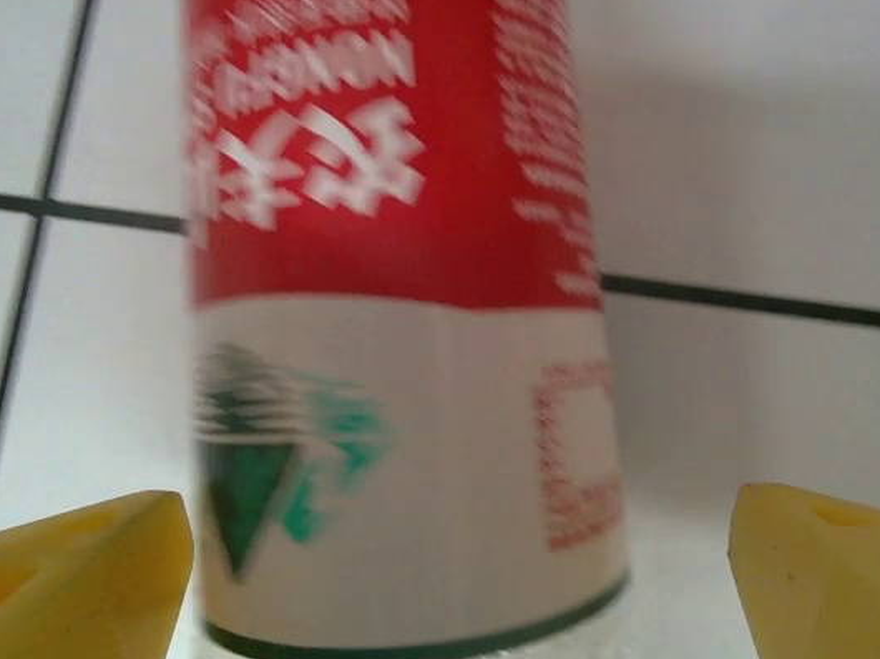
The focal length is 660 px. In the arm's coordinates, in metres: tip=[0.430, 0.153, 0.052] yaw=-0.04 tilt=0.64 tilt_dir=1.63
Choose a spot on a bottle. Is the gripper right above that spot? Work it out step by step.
Bottle: pixel (409, 490)
Where the gripper would land: (459, 522)
Offset right in the picture ≈ -0.004 m
Offset up in the picture ≈ 0.007 m
Picture right, in the arm's axes = (cos(yaw), sin(yaw)) = (cos(-0.04), sin(-0.04)) = (0.999, -0.040)
Picture up, in the arm's axes = (-sin(yaw), cos(yaw)) = (0.040, 0.999)
Move = offset right × picture right + offset up × picture up = -0.004 × (0.999, -0.040) + 0.007 × (0.040, 0.999) = (-0.004, 0.007) m
Goal = tip + move = (0.430, 0.153) + (-0.004, 0.007) = (0.426, 0.160) m
Distance to move = √((-0.004)² + 0.007²) = 0.008 m
Lined up (within 0.02 m)? 0.008 < 0.02, so yes
